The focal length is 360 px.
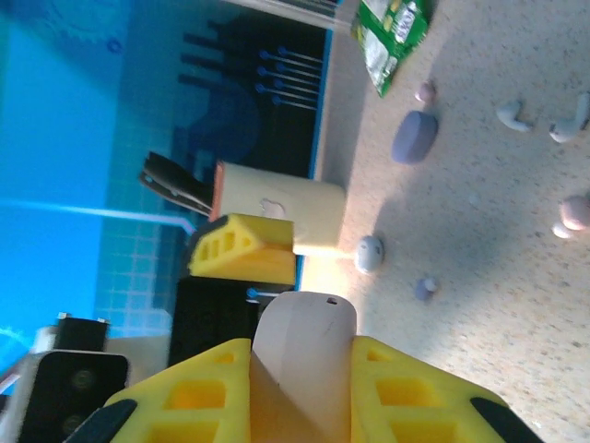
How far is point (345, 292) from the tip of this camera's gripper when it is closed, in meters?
0.463

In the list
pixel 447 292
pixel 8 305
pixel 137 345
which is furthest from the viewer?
pixel 8 305

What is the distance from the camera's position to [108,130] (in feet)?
2.328

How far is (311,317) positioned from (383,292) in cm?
37.1

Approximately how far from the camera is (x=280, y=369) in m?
0.080

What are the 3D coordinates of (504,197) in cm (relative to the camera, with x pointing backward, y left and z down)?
(-28.4, -16.5, -2.2)

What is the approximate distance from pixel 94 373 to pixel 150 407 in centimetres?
12.6

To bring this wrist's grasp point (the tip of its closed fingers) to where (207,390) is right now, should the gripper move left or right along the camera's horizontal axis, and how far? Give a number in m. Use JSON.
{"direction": "left", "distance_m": 0.019}

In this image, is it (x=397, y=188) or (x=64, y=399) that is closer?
(x=64, y=399)

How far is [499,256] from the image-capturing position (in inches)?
11.11

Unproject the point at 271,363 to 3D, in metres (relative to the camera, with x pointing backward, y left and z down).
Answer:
(-0.081, 0.006, 0.031)

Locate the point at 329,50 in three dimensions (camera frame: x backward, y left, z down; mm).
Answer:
(-812, -75, -395)

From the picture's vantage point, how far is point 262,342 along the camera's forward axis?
86 millimetres

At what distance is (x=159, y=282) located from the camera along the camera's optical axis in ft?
2.432

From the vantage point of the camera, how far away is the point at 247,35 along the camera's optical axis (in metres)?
0.779

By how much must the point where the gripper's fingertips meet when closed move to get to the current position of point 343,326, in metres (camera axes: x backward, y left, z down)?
(0.003, -0.010, -0.010)

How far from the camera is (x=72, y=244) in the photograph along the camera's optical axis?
27.43 inches

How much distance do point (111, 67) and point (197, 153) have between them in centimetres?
23.3

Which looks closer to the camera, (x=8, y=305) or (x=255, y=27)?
(x=8, y=305)

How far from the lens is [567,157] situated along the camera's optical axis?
0.239m

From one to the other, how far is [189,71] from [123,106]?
5.99 inches

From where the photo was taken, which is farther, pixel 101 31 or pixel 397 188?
pixel 101 31

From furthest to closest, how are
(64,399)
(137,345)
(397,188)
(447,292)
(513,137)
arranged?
1. (397,188)
2. (447,292)
3. (513,137)
4. (137,345)
5. (64,399)

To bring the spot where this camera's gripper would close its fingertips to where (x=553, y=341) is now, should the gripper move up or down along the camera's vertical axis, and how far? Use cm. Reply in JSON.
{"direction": "down", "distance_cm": 4.1}

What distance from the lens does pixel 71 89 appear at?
0.691 meters

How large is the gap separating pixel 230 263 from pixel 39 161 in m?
0.701

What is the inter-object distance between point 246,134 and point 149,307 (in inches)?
16.35
